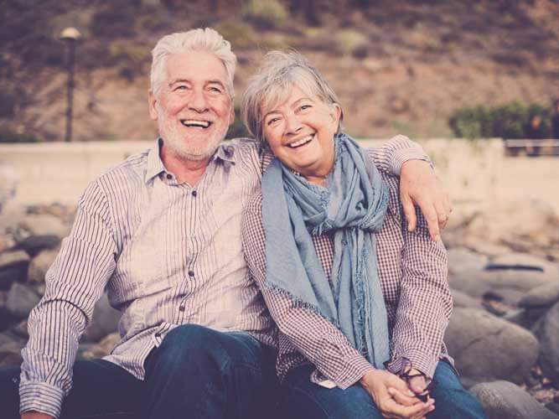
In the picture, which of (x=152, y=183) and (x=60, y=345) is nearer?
(x=60, y=345)

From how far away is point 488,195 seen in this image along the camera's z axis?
1098 cm

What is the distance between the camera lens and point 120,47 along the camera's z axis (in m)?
21.5

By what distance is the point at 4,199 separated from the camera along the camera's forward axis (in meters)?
9.80

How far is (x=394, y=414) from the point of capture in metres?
2.09

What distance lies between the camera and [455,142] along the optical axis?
10749mm

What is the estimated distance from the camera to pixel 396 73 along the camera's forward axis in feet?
72.4

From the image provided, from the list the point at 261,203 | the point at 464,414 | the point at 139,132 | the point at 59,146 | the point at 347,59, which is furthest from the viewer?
the point at 347,59

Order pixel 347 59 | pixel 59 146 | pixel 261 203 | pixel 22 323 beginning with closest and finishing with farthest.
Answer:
pixel 261 203, pixel 22 323, pixel 59 146, pixel 347 59

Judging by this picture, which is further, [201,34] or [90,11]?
[90,11]

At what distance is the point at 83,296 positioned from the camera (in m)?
2.35

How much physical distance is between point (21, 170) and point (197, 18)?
15909 millimetres

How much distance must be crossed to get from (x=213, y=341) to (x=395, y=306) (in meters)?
0.91

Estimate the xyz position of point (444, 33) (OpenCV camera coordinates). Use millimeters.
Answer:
(7521, -8036, 24652)

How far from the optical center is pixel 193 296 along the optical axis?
2.51 meters

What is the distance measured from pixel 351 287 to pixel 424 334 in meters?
0.37

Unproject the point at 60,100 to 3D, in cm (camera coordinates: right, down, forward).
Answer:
(-764, -383, 1948)

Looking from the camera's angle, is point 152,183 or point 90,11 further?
point 90,11

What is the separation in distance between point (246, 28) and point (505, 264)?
18495mm

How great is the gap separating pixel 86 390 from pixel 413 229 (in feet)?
5.05

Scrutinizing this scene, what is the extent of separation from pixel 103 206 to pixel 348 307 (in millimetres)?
1192

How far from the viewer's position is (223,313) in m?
2.51

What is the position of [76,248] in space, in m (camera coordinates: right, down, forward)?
(-0.87, 0.17, 2.40)
